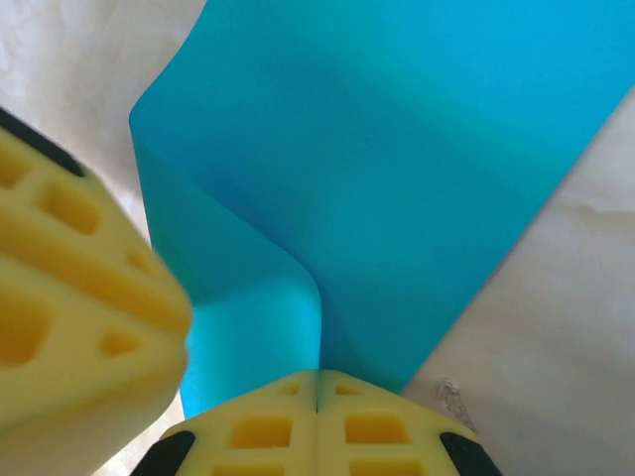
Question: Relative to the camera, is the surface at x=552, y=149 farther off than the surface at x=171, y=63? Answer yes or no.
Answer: No

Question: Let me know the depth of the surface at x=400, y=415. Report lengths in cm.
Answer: 6.9 centimetres

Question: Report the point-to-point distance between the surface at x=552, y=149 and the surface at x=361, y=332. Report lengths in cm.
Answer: 5.2 centimetres

